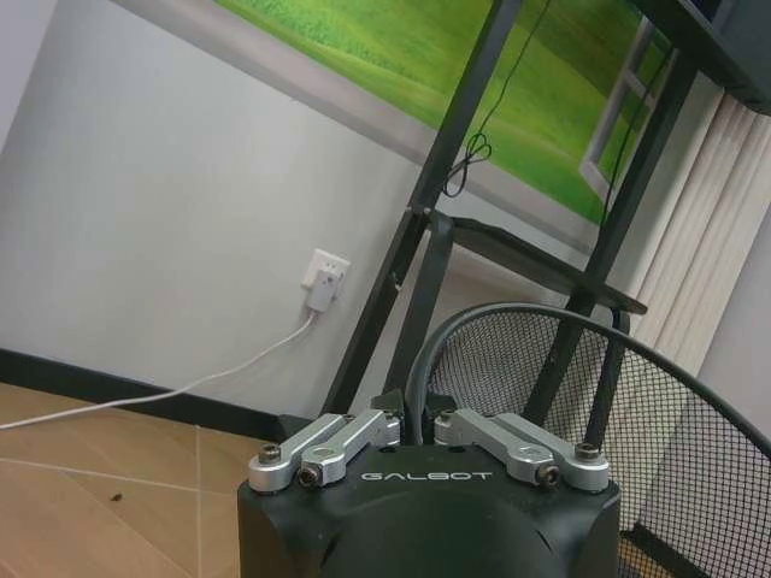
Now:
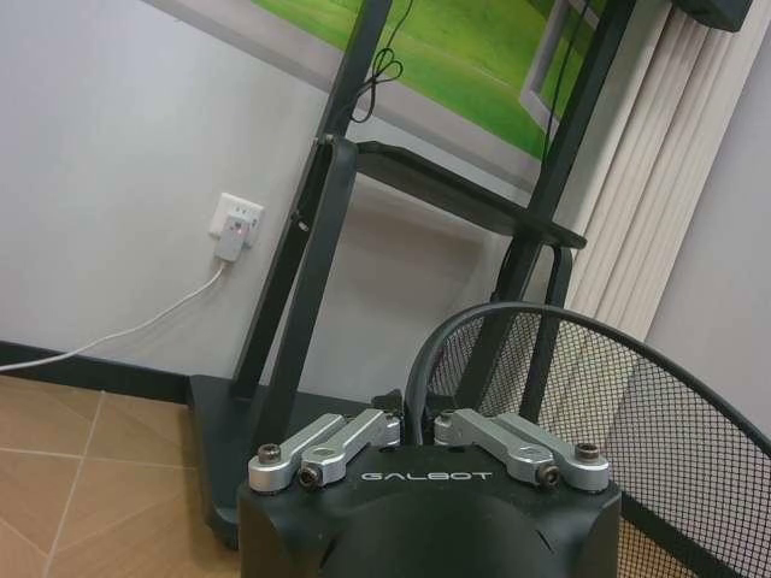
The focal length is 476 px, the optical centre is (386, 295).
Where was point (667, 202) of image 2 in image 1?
[715, 268]
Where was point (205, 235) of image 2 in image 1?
[297, 287]
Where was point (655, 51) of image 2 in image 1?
[709, 131]
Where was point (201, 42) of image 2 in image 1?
[311, 119]
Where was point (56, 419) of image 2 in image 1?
[168, 453]
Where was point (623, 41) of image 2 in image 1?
[676, 120]
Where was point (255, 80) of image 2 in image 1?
[353, 151]
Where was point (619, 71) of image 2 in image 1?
[673, 147]
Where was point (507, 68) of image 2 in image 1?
[571, 141]
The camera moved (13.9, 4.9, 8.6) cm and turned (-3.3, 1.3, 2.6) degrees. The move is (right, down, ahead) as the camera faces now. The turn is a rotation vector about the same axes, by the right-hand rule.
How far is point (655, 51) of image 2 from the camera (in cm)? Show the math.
In image 1: (709, 131)
Lens distortion: small
Without the rotation = (709, 131) rotated by (3.3, -1.3, -2.6) degrees = (692, 88)
Shift in x = 692 - 655 = 37 px
Pixels from centre = 692 - 386 = 306 px
Depth = (focal length * move right - pixels from centre * move ahead) / shift = (476 * 13.9 - 306 * 8.6) / 37 = (6616.4 - 2631.6) / 37 = 3984.8 / 37 = 107.7 cm
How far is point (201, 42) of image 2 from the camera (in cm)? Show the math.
In image 1: (311, 119)
Lens distortion: small
Without the rotation = (311, 119) rotated by (3.3, -1.3, -2.6) degrees = (289, 90)
Shift in x = 289 - 201 = 88 px
Pixels from centre = 289 - 386 = -97 px
Depth = (focal length * move right - pixels from centre * move ahead) / shift = (476 * 13.9 - (-97) * 8.6) / 88 = (6616.4 - (-834.2)) / 88 = 7450.6 / 88 = 84.7 cm
